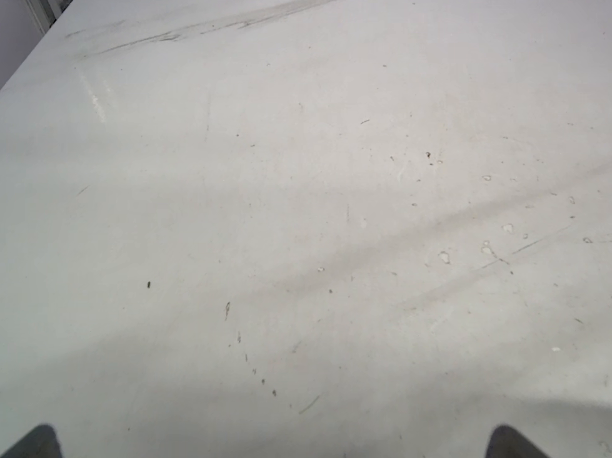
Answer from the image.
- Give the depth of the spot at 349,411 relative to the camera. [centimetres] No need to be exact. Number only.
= 15
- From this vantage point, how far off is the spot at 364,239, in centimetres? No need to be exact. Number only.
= 20
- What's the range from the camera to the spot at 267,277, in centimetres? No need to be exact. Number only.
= 19
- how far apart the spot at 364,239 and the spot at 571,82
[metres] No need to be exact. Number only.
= 0.16
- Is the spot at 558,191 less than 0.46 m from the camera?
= yes
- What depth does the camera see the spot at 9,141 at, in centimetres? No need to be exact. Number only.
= 26
